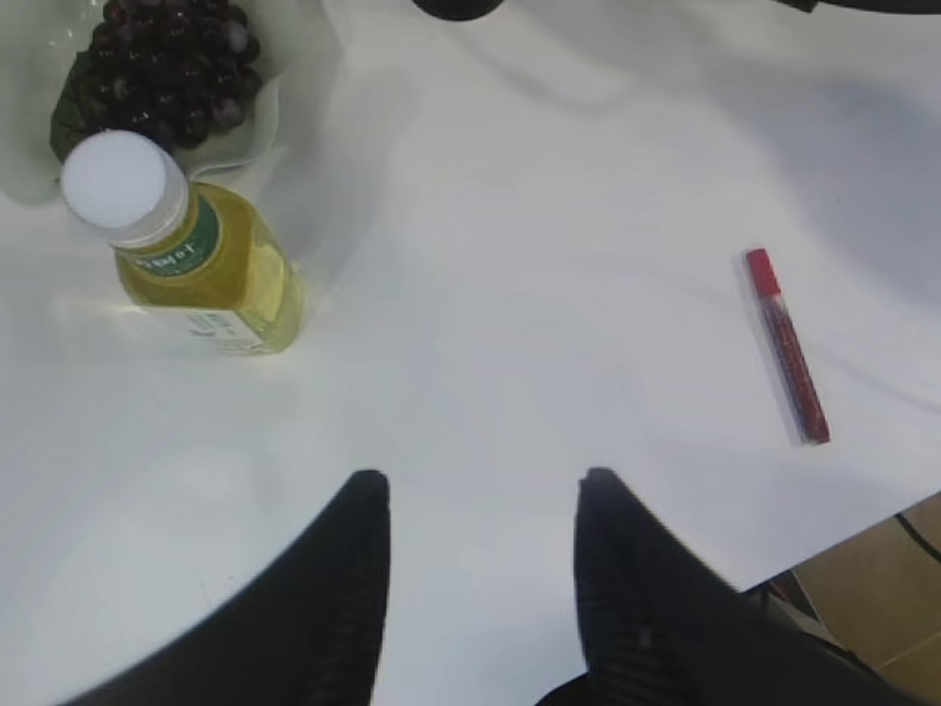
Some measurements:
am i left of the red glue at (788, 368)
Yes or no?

yes

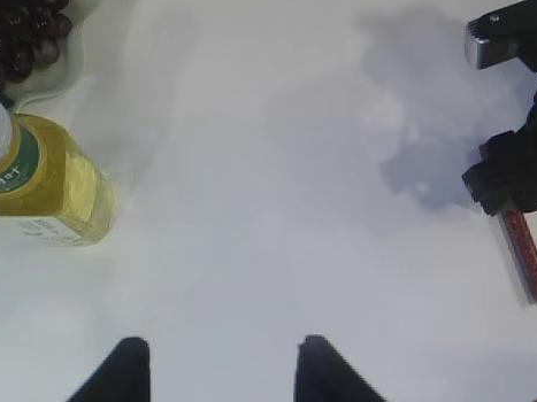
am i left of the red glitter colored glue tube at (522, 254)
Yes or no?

yes

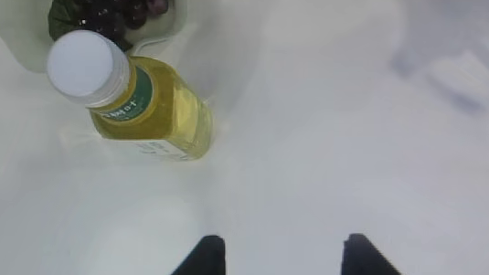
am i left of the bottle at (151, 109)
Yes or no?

no

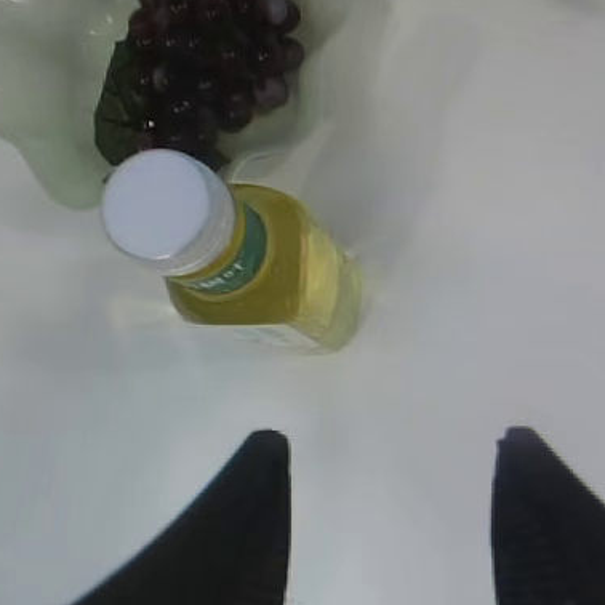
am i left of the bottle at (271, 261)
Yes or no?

no

